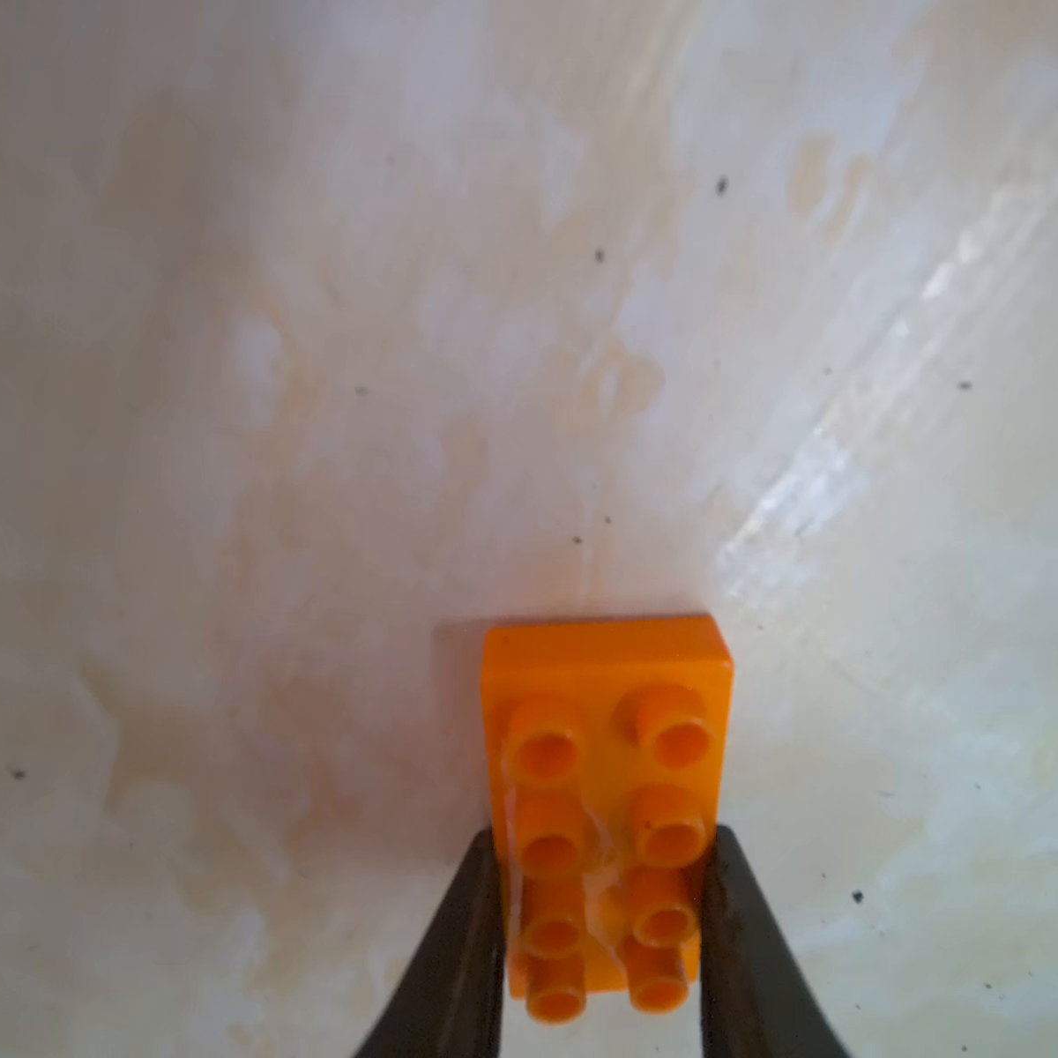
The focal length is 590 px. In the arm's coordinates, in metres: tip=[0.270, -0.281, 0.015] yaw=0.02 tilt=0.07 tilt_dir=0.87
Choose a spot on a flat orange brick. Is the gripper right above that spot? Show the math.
Flat orange brick: pixel (609, 733)
Going straight down, the gripper lands at: (597, 852)
Offset right in the image: about 0.002 m
Offset up in the image: about 0.032 m
Image right, in the arm's axes = (cos(yaw), sin(yaw)) = (cos(0.02), sin(0.02)) = (1.000, 0.020)
Image up, in the arm's axes = (-sin(yaw), cos(yaw)) = (-0.020, 1.000)
Move = offset right * image right + offset up * image up = 0.002 * (1.000, 0.020) + 0.032 * (-0.020, 1.000) = (0.001, 0.032) m
Target = tip + move = (0.270, -0.281) + (0.001, 0.032) = (0.271, -0.249) m
Length of the move = sqrt(0.001^2 + 0.032^2) = 0.032 m
Lined up (within 0.02 m)? 0.032 >= 0.02, so no
